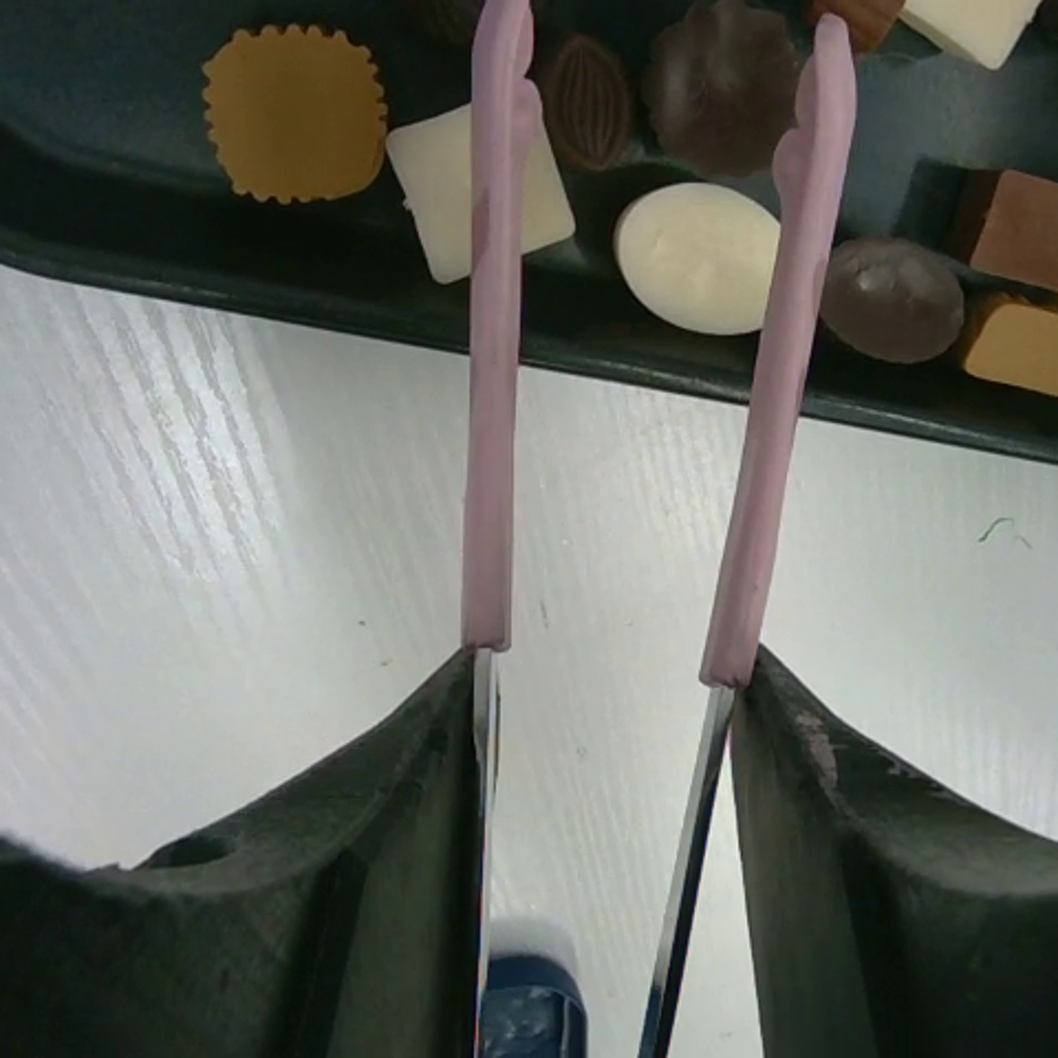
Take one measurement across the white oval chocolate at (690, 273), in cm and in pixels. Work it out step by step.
Physical size ≈ 2.7 cm
Endpoints: (681, 327), (705, 184)
Apparent size = √((705 − 681)² + (327 − 184)²) = 145 px
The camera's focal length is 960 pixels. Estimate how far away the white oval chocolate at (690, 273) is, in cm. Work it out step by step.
Depth = focal length × physical size / apparent size = 960 × 2.7 / 145 = 17.9 cm
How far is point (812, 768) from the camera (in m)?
0.09
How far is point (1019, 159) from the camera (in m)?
0.21
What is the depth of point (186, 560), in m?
0.20
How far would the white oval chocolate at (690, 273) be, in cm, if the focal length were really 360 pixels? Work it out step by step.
Depth = focal length × physical size / apparent size = 360 × 2.7 / 145 = 6.7 cm
